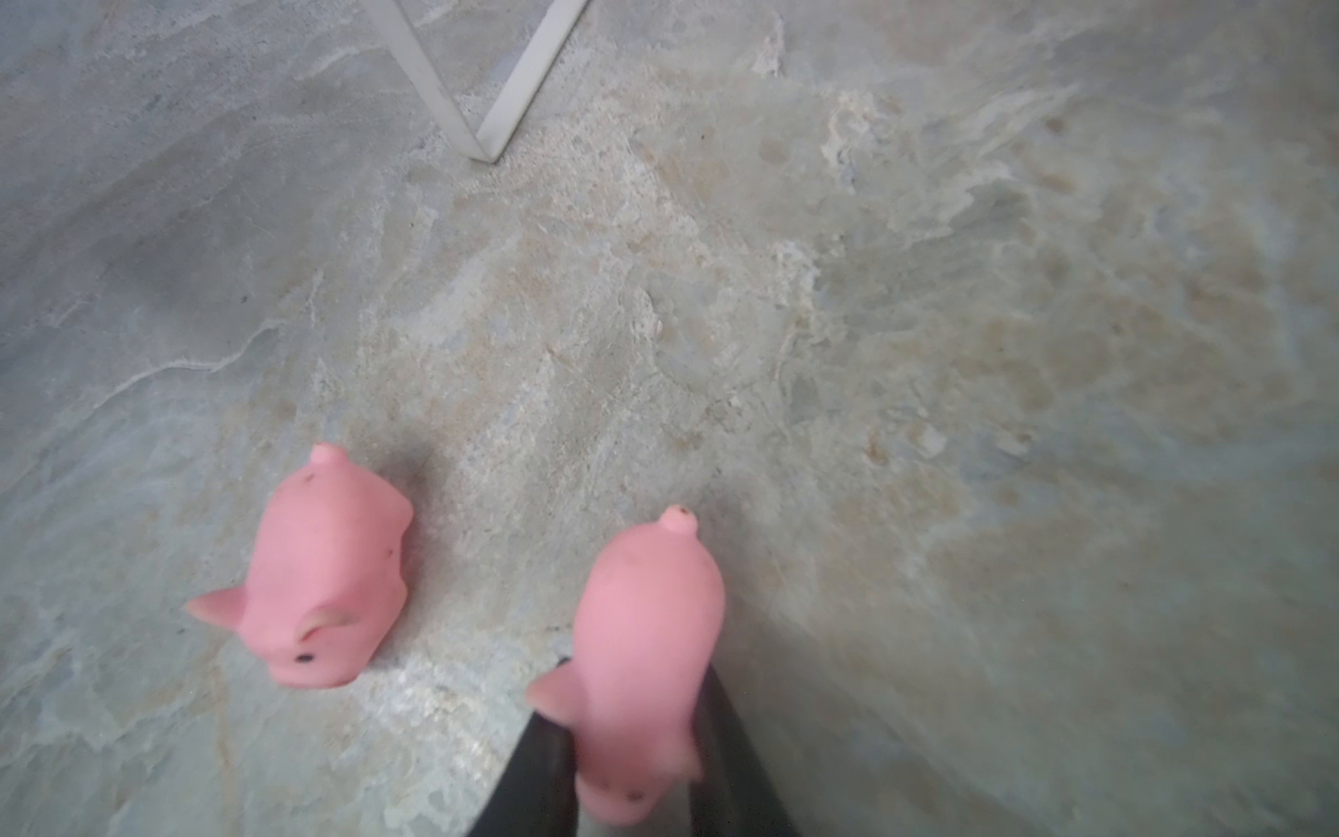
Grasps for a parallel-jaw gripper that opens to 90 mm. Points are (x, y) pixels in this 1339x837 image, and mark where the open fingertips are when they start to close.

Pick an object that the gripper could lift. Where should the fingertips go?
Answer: [[209, 635], [497, 485]]

